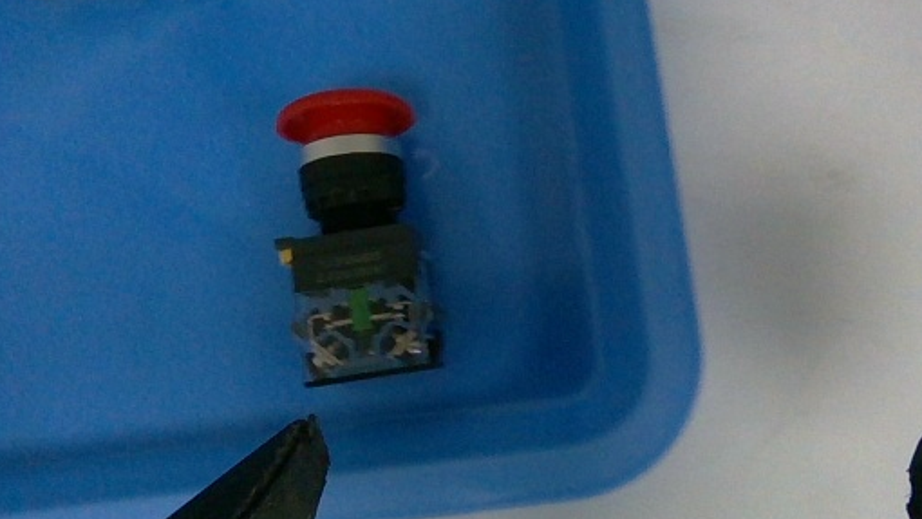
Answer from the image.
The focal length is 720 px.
How far should you strafe to line up with the blue plastic tray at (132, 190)?
left by 137 mm
How much does the wrist need to advance for the fingertips to be even with the blue plastic tray?
132 mm
